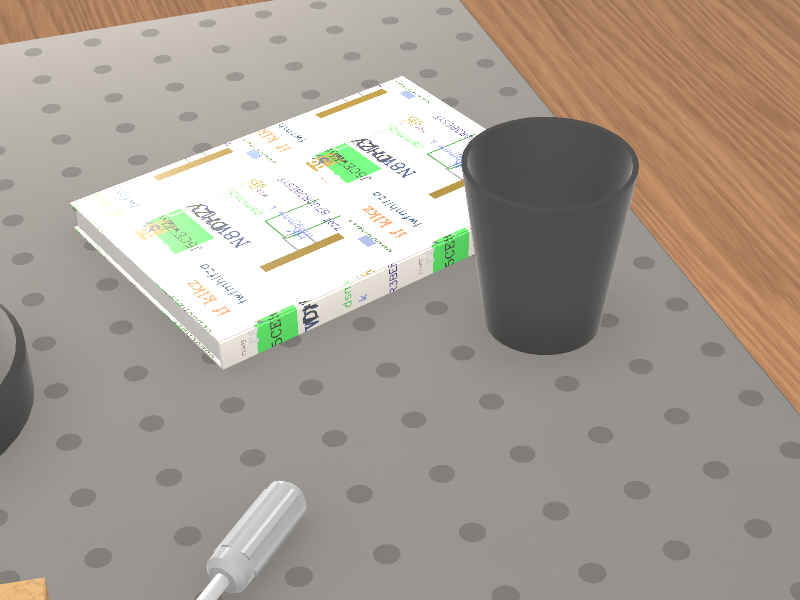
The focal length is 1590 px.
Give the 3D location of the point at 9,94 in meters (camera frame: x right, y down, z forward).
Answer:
(-0.255, -0.134, 1.038)

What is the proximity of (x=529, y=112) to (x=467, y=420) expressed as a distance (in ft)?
0.98

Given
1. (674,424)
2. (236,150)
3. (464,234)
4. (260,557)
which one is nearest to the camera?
(260,557)

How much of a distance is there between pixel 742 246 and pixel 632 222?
1513 mm

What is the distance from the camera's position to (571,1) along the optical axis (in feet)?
9.92

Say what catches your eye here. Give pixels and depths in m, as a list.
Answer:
- screwdriver (254, 539): 0.684 m

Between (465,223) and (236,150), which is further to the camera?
(236,150)

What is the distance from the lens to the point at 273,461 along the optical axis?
2.469 feet

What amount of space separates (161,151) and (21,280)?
146 millimetres

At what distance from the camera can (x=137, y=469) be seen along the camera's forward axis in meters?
0.75

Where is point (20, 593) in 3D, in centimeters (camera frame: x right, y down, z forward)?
(-14.7, 11.4, 61.8)

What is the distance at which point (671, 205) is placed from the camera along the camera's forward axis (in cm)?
246.2

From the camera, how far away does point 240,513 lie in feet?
2.38

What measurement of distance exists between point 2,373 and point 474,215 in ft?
0.78

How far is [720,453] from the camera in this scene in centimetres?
75.2

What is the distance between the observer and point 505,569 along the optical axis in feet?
2.28

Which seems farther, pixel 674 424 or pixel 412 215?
pixel 412 215

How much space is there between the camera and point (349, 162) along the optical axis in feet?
3.05
